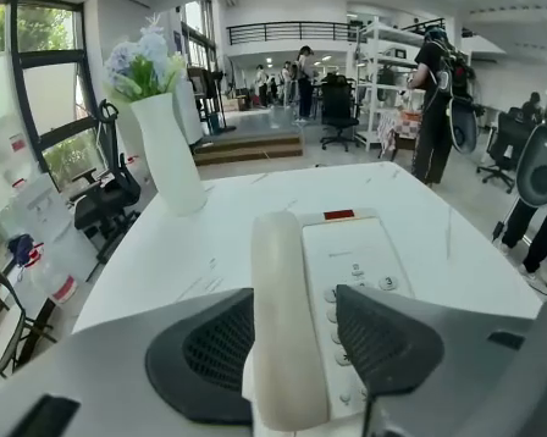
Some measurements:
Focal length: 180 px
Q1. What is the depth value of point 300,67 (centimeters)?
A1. About 305.6 centimeters.

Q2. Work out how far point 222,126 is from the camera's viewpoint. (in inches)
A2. Close to 143.7 inches.

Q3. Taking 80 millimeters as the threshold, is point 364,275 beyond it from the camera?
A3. Yes.

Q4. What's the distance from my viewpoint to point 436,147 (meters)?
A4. Roughly 1.291 meters from the viewpoint.

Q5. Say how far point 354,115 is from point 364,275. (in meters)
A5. I'd say 3.272 meters.

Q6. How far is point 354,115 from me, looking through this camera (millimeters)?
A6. It's 2614 millimeters away.

